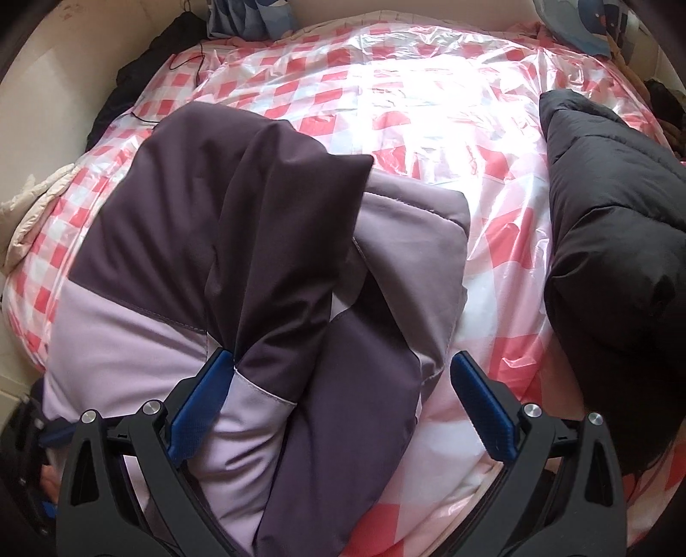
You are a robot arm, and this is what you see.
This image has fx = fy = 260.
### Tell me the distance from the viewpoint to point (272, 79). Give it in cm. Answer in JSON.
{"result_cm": 50.1}

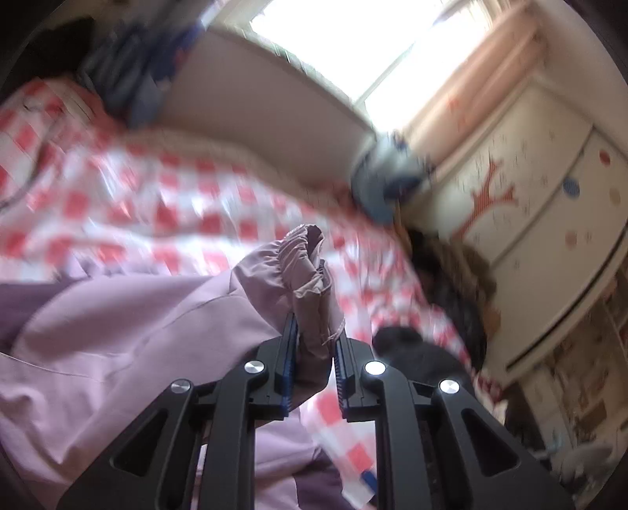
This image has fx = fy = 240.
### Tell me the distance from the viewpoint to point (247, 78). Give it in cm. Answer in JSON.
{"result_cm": 60.4}

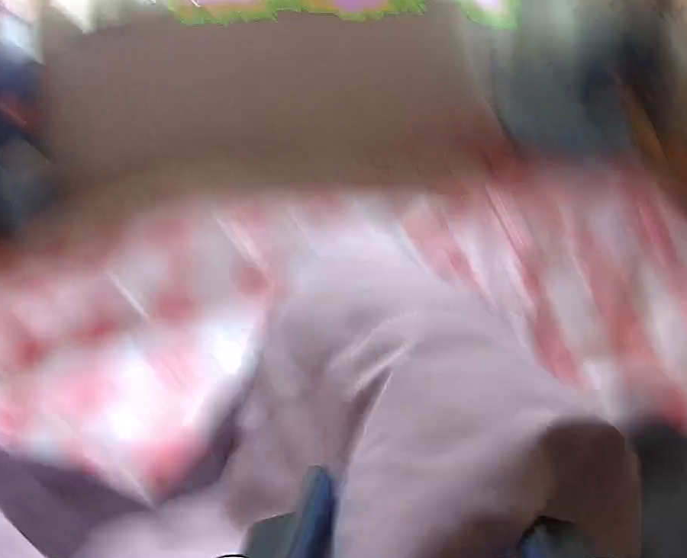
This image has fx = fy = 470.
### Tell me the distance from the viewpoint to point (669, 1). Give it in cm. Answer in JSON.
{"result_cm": 81.8}

